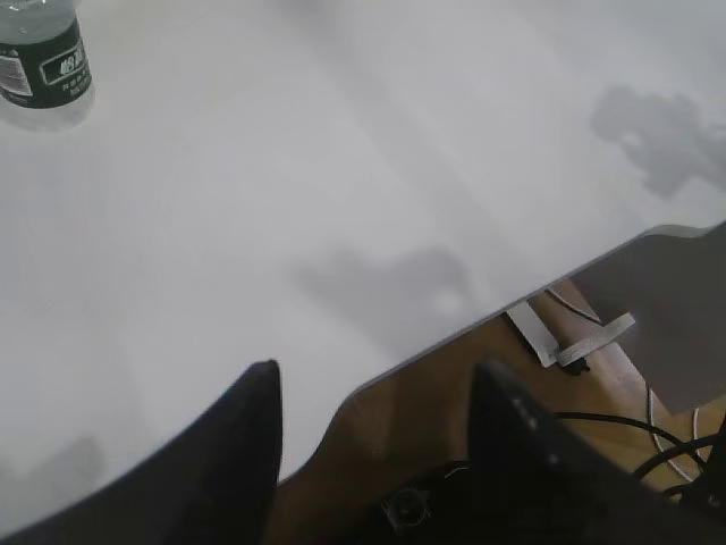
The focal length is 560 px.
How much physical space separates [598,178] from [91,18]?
1.453 ft

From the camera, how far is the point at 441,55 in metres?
0.527

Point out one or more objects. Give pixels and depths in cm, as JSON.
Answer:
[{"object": "counter", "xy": [228, 227], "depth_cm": 38.0}]

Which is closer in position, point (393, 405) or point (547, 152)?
point (547, 152)

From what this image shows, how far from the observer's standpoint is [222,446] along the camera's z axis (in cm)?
8.3

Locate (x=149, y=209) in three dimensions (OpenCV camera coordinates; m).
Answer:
(-0.143, -0.028, 0.375)

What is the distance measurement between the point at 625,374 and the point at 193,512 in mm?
1313

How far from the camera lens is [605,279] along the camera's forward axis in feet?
3.761

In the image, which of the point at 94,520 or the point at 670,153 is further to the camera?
the point at 670,153

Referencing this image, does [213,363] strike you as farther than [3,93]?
No

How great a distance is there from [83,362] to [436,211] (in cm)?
25.6

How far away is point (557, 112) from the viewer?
1.694ft

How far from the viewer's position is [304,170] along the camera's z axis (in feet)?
1.377

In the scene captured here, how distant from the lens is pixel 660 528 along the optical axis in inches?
2.49

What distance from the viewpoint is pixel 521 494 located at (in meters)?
0.086

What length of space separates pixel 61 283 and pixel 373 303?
19.1cm

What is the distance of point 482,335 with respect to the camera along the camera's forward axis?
119.8 centimetres

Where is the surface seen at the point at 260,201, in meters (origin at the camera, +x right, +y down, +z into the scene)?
(-0.073, -0.035, 0.397)
